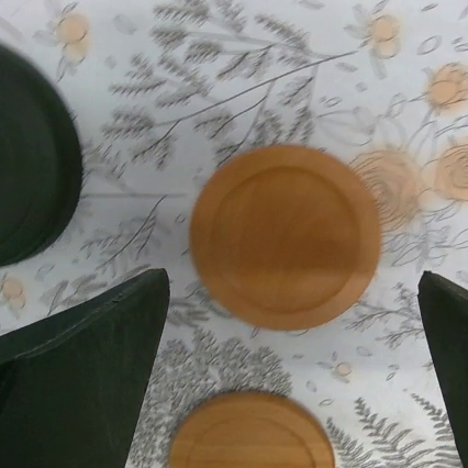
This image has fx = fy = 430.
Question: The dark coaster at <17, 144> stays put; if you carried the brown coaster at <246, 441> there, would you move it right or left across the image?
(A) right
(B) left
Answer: B

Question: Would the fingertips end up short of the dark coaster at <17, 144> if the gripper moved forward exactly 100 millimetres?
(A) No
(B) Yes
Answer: A

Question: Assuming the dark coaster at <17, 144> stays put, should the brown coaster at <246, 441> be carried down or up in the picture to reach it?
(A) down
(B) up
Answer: B

